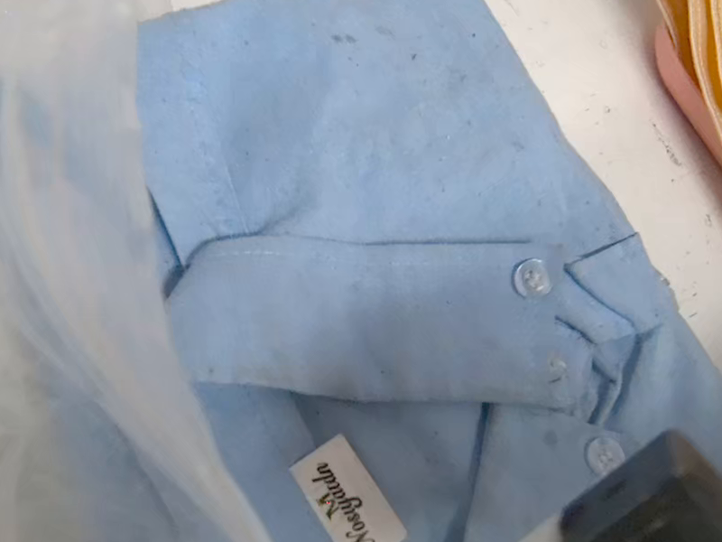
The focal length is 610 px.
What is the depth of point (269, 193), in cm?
17.9
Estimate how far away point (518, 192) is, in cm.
19.1
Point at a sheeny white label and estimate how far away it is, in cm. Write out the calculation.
Position in the image: (352, 509)
Endpoints: (322, 524), (378, 487)
Apparent span = sqrt((378 - 322)^2 + (524 - 487)^2) = 67 px
True span: about 1.8 cm
Distance from the camera = focal length * true span / apparent span = 610 * 1.8 / 67 = 16.4 cm
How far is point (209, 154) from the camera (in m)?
0.18
